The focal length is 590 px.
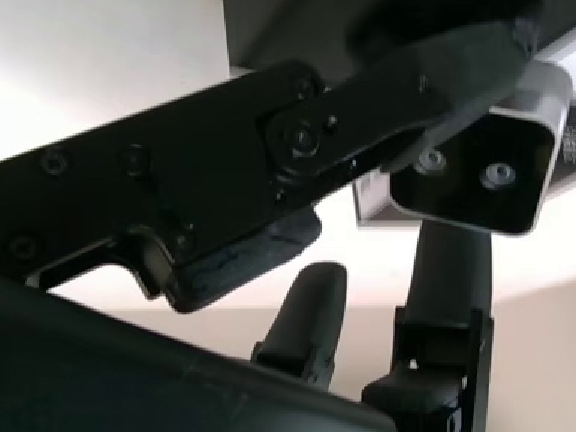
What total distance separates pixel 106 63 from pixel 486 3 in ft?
0.464

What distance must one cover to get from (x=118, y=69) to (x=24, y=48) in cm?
3.2

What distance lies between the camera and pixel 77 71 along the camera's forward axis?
0.765 feet

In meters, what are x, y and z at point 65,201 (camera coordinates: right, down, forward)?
(-0.027, -0.002, 0.077)

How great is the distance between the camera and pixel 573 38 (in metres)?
0.170

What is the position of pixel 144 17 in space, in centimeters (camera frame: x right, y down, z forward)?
(-4.7, -6.6, 20.9)

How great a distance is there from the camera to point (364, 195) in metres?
0.321

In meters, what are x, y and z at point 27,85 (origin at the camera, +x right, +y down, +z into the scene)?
(-0.098, -0.049, 0.240)

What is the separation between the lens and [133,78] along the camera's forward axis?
0.791 ft

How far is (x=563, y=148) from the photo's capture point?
277 mm

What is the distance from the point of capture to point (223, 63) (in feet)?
0.777

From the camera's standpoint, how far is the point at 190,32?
0.217m

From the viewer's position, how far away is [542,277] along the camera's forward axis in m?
0.752

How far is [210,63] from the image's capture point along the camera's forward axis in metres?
0.236
